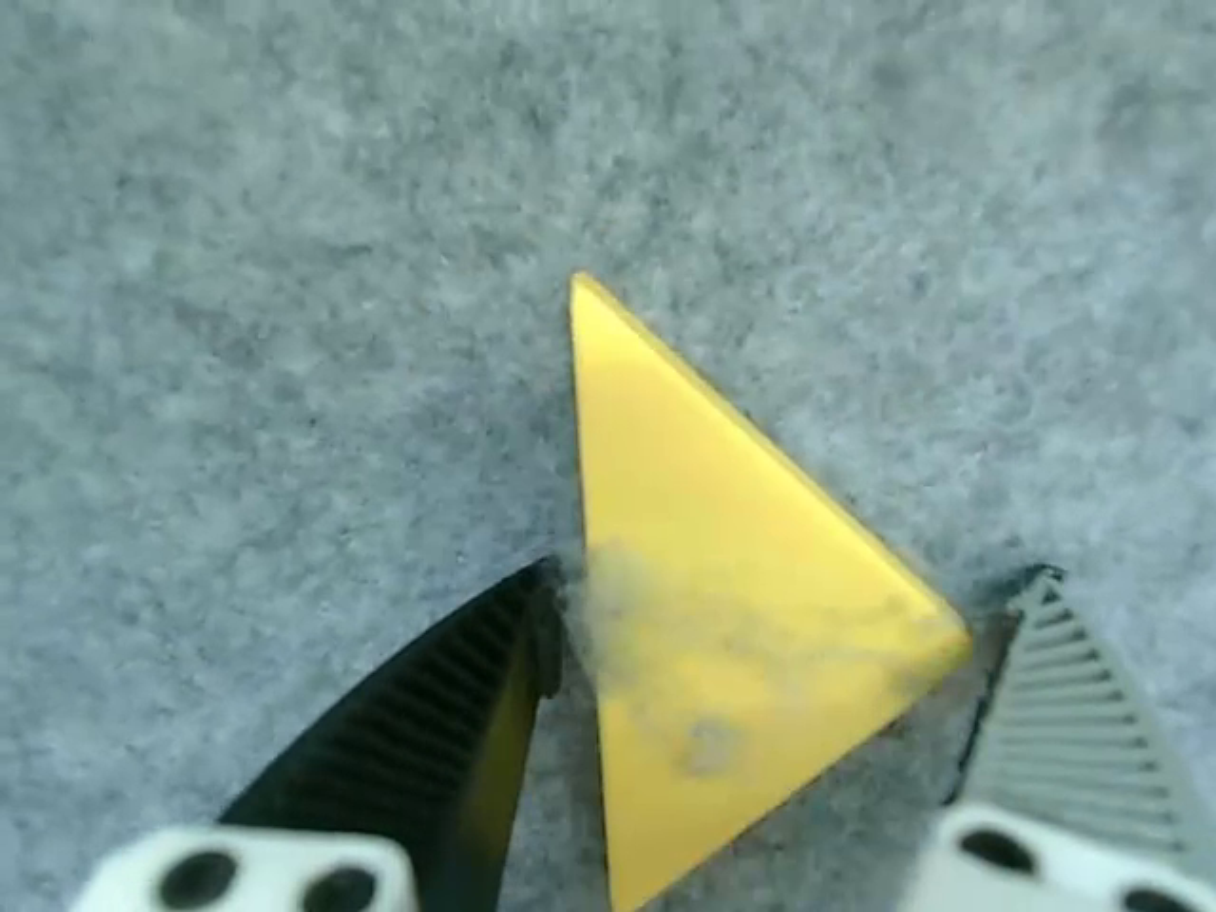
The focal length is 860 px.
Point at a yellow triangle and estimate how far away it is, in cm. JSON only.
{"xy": [762, 637], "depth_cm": 10.3}
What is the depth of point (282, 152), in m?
0.090
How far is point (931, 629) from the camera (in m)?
0.102
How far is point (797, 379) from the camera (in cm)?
9.7
